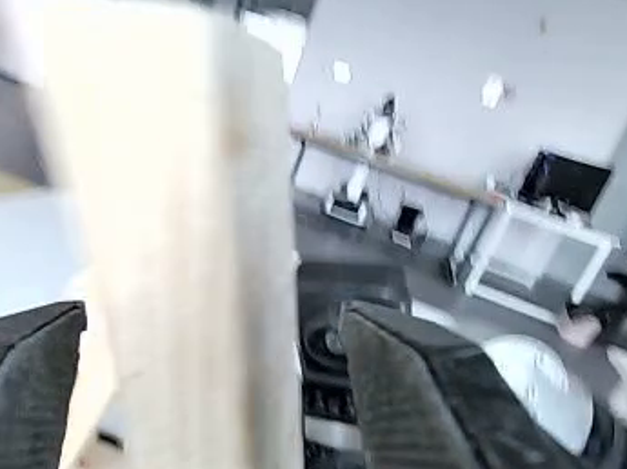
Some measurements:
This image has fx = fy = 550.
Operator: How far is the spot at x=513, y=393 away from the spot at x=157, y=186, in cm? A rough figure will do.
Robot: Approximately 5 centimetres.
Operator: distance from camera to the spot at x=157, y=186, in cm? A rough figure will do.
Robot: Estimated at 8 centimetres.
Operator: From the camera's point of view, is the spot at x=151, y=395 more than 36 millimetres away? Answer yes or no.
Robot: yes
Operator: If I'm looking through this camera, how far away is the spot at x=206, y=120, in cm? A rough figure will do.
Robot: 8 centimetres from the camera.
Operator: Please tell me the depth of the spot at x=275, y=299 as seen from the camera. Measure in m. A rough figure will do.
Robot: Around 0.10 metres.
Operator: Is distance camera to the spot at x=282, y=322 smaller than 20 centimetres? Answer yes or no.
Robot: yes
